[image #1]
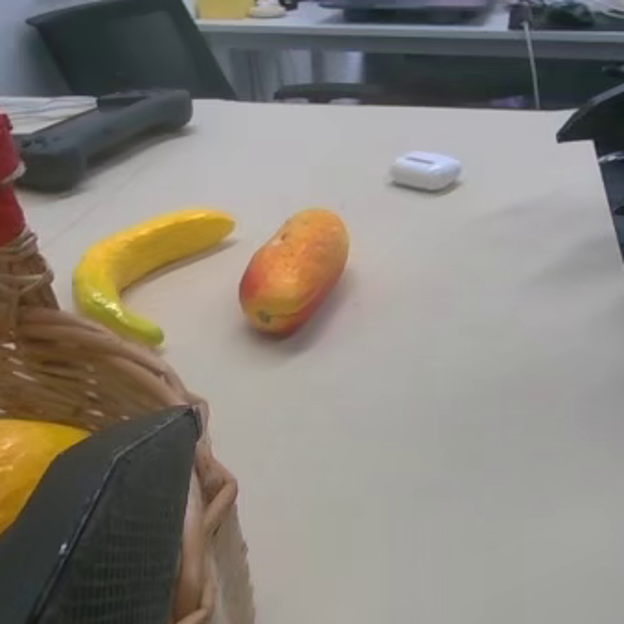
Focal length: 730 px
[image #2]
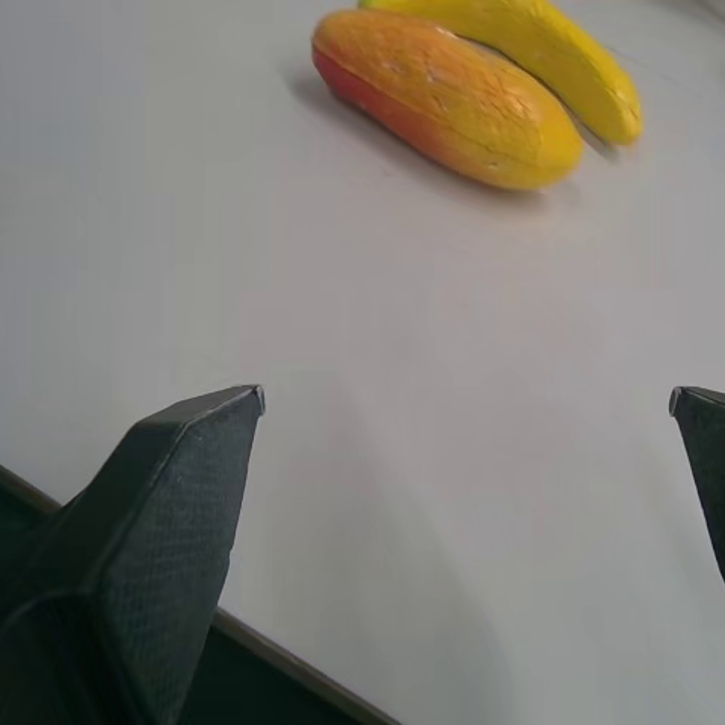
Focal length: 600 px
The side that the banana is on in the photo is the right.
